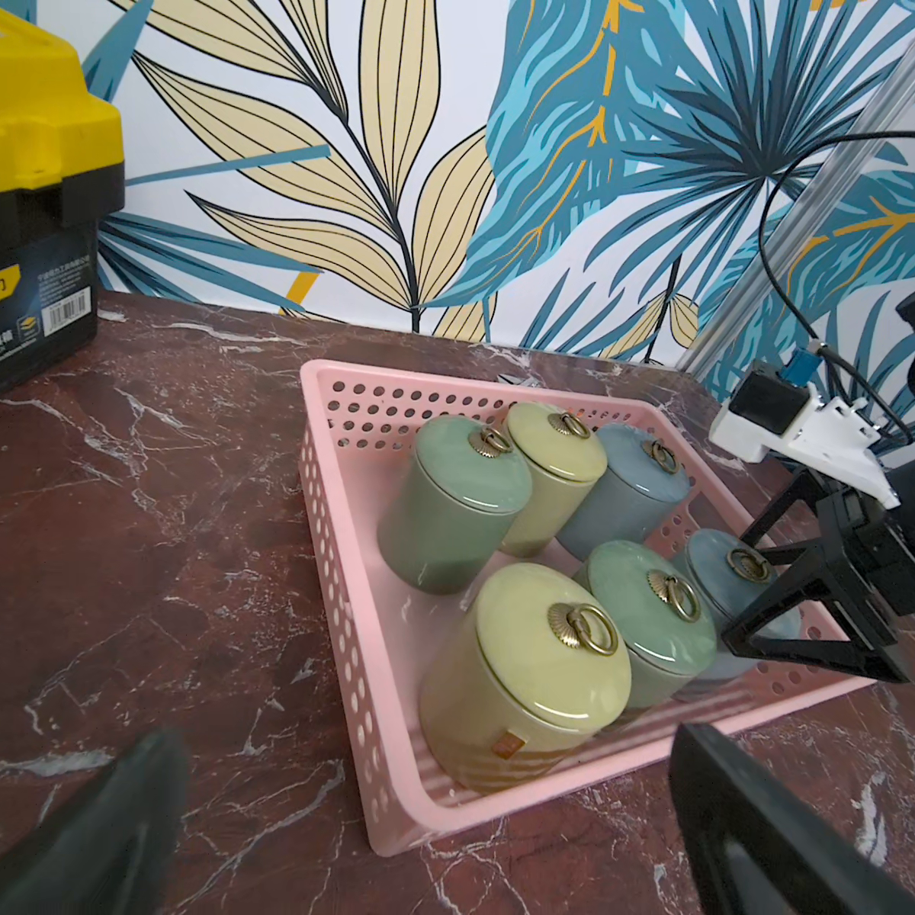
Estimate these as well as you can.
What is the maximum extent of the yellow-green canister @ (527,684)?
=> 114 millimeters
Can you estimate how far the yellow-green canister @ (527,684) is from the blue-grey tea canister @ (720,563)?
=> 183 millimeters
